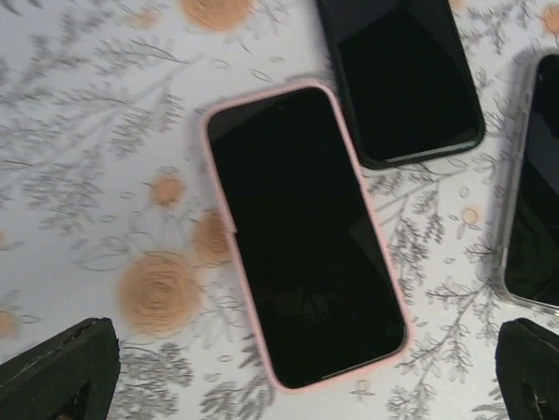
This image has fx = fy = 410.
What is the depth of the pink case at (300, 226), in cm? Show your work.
Physical span: about 15.2 cm
Edge pixels: (259, 92), (347, 378)
Apparent span = sqrt((347 - 259)^2 + (378 - 92)^2) = 299 px
Depth = focal length * physical span / apparent span = 410 * 15.2 / 299 = 20.8 cm
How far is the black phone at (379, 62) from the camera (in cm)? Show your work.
Physical span: about 7.7 cm
Edge pixels: (334, 73), (461, 43)
Apparent span = sqrt((461 - 334)^2 + (73 - 43)^2) = 130 px
Depth = focal length * physical span / apparent span = 410 * 7.7 / 130 = 24.3 cm
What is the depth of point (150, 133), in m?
0.222
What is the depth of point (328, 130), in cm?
21.7
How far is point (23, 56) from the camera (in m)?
0.225
